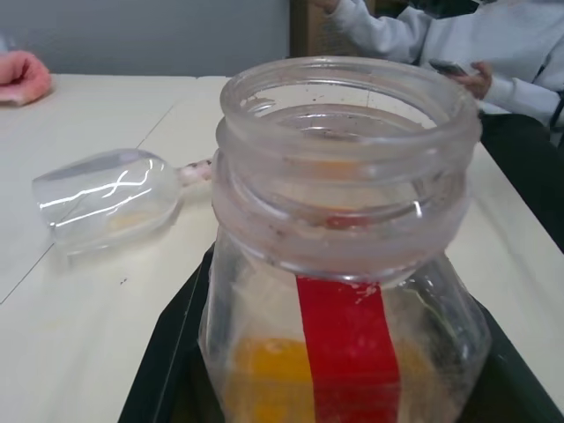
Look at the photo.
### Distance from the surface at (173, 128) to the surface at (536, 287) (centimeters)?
I get 42.3 centimeters.

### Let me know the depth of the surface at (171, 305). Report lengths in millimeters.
70 millimeters or so.

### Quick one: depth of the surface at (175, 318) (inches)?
About 2.6 inches.

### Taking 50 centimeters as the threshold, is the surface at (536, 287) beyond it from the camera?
No.

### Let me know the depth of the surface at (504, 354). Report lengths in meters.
The surface at (504, 354) sits about 0.064 meters away.

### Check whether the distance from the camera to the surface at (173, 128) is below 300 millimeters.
No.

